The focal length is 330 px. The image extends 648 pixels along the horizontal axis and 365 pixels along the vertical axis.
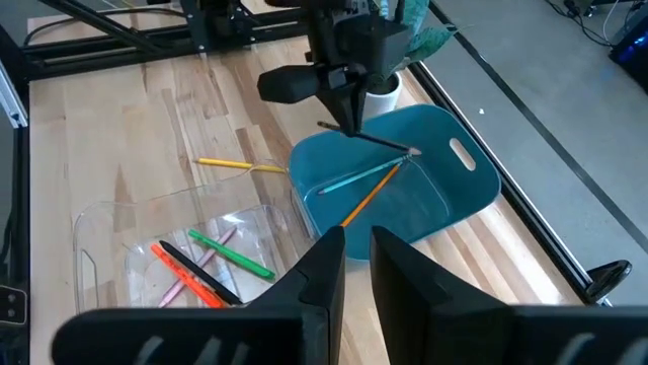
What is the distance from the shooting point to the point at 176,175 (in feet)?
1.746

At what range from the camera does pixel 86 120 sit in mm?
568

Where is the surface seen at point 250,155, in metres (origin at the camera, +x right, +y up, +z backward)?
(-0.139, 0.049, -0.571)

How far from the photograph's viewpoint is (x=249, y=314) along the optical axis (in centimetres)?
3.5

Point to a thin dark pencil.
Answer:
[386, 143]

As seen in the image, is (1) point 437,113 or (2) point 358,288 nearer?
(2) point 358,288

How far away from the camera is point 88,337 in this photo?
1.37 inches

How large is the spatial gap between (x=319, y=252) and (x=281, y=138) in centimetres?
53.2

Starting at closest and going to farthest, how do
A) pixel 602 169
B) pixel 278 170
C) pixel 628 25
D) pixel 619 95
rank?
1. pixel 278 170
2. pixel 602 169
3. pixel 619 95
4. pixel 628 25

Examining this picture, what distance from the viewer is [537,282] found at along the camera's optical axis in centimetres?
51.7

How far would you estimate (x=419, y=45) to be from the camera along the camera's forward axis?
53.8cm

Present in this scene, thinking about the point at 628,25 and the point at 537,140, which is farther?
the point at 628,25

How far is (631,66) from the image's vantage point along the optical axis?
2343mm

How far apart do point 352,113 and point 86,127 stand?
47.4 centimetres

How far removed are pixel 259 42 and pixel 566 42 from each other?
271.4 centimetres

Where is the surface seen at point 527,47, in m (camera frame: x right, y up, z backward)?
(1.424, 0.989, -2.360)

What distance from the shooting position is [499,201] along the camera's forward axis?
23.04 inches

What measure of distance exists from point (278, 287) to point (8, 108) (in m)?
0.722
